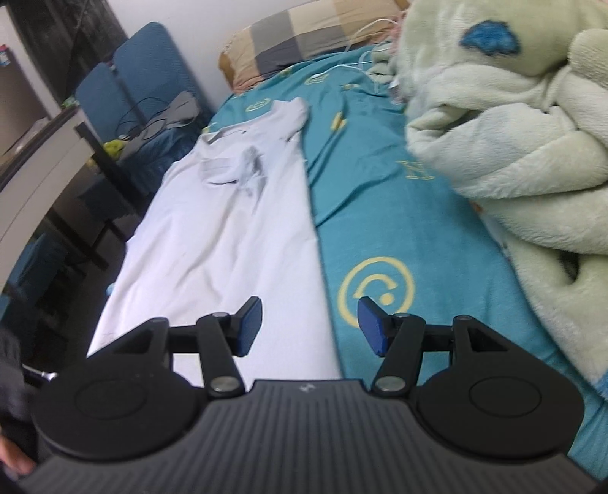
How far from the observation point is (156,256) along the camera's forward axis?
0.418m

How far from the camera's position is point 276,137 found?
1.624ft

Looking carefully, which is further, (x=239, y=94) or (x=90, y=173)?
(x=90, y=173)

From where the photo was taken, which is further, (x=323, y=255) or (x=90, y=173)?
(x=90, y=173)

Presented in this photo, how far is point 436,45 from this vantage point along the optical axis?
0.257m

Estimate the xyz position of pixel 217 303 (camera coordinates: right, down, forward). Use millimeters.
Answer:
(-103, 77, 302)

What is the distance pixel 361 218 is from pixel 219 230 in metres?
0.201

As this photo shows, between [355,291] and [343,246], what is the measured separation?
60 millimetres

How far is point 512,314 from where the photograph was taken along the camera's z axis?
205mm

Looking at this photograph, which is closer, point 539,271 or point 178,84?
point 539,271

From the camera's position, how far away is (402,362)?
2.59 inches

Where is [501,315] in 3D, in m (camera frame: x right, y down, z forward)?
(0.178, 0.074, 0.211)

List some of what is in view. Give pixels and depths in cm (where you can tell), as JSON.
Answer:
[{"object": "dark desk", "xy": [57, 160]}, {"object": "blue chair", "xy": [151, 76], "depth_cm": 109.7}, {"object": "teal sheet", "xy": [380, 189], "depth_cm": 35.8}, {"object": "checked pillow", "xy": [312, 34], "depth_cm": 80.7}, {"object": "heaped green fleece blanket", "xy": [512, 133], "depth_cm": 14.4}]

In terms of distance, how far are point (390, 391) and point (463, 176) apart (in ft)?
0.609

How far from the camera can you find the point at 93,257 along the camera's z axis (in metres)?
1.295

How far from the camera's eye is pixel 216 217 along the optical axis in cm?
41.8

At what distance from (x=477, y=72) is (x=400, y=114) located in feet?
1.143

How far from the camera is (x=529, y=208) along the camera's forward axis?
6.08 inches
